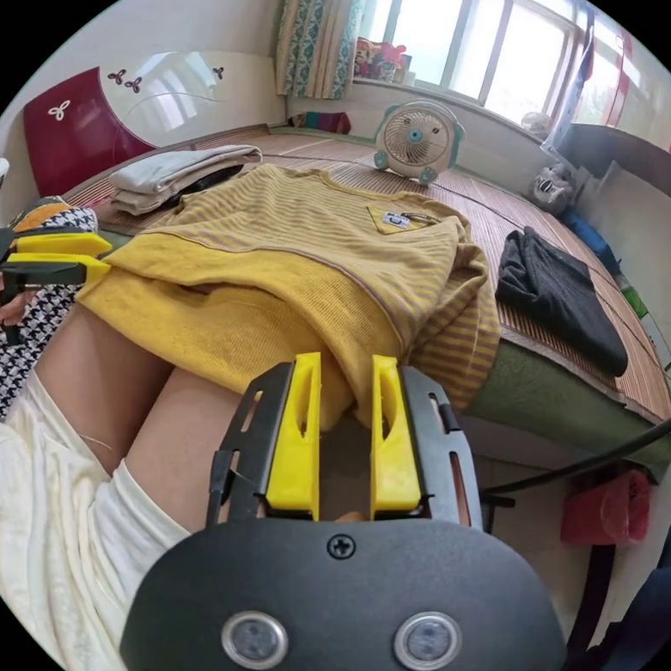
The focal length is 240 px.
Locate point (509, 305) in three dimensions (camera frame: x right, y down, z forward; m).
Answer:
(0.295, -0.059, 0.348)

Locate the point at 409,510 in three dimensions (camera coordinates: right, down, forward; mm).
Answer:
(20, 48, 54)

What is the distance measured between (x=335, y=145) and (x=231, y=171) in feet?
2.53

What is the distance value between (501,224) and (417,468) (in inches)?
33.07

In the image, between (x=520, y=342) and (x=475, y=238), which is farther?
(x=475, y=238)

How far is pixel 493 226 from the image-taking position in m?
0.58

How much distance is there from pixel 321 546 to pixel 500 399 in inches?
14.82

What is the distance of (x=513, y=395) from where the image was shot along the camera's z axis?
0.987 feet

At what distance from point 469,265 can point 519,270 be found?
6.83 inches

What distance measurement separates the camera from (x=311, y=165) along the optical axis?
72.0cm

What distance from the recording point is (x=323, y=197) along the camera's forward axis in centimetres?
51.4

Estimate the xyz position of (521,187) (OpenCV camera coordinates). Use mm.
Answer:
(1336, -1145, 1279)

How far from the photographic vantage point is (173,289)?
0.22 metres

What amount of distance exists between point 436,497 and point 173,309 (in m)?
0.24

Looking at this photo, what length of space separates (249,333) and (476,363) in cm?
29.4

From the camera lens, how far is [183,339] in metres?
0.17

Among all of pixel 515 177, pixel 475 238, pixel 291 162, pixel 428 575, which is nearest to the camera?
pixel 428 575

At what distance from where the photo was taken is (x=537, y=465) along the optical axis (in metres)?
0.61

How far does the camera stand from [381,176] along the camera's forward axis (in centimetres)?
72.3

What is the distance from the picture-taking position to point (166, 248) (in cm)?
24.8

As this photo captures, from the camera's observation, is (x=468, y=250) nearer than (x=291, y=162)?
Yes

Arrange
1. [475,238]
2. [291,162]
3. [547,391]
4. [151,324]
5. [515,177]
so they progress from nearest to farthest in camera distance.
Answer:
[151,324] → [547,391] → [475,238] → [291,162] → [515,177]
